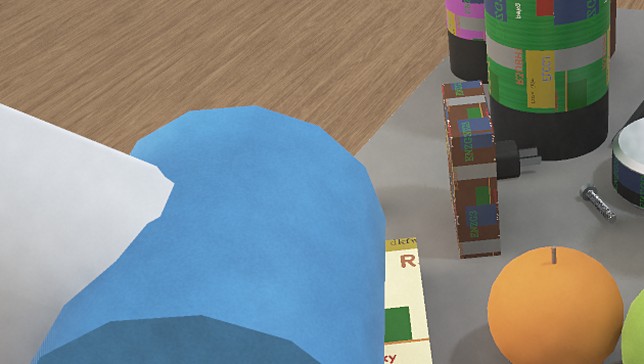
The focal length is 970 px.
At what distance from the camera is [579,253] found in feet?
1.672

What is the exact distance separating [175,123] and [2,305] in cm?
8.8

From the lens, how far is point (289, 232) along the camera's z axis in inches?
10.26

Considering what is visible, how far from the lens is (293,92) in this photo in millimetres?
2578

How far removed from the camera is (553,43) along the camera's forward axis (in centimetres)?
65.6

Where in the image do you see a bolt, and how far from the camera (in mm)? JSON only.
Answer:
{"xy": [593, 197], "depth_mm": 644}

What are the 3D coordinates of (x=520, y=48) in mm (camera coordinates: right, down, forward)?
(137, -92, 666)

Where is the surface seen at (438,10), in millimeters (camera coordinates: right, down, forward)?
(349, -516, 2920)

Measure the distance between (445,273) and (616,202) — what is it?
0.440ft

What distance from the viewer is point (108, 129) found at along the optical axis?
8.336 feet

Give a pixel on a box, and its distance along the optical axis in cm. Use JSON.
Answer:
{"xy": [471, 169], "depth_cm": 58.5}

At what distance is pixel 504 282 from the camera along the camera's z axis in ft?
1.658

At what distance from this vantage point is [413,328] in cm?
53.0

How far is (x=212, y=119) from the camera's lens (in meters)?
0.306
